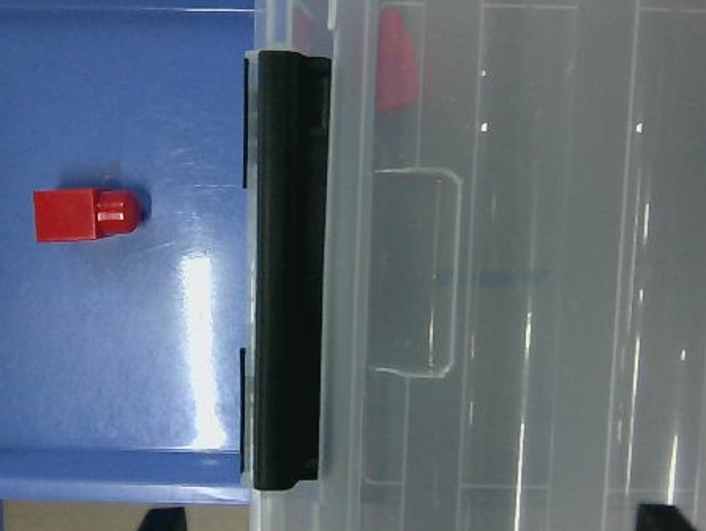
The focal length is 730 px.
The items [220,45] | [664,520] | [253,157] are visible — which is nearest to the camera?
[664,520]

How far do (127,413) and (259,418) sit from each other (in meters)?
0.214

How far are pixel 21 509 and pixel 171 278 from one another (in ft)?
0.615

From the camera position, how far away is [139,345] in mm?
479

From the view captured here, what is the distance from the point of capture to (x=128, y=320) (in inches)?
18.80

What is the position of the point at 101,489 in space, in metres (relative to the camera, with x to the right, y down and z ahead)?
(-0.159, 0.142, 0.469)

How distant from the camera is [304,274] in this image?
0.301 metres

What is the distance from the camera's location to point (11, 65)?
1.515 ft

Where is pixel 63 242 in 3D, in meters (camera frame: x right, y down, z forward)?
(-0.186, -0.015, 0.473)

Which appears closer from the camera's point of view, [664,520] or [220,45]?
[664,520]

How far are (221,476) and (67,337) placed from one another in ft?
0.444

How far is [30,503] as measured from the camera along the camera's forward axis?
0.493 meters

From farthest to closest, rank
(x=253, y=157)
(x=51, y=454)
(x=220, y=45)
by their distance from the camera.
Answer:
1. (x=51, y=454)
2. (x=220, y=45)
3. (x=253, y=157)

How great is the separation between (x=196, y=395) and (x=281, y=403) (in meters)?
0.196

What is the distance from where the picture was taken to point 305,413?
307mm

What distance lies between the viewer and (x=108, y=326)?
0.478 metres

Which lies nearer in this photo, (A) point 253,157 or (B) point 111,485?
(A) point 253,157

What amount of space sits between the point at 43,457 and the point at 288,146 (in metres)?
0.314

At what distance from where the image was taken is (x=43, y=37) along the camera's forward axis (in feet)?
1.507

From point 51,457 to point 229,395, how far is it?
124 millimetres

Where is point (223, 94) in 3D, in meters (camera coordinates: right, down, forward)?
(-0.082, -0.109, 0.461)

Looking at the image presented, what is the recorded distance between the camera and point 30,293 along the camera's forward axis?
0.477 m

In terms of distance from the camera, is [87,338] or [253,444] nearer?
[253,444]
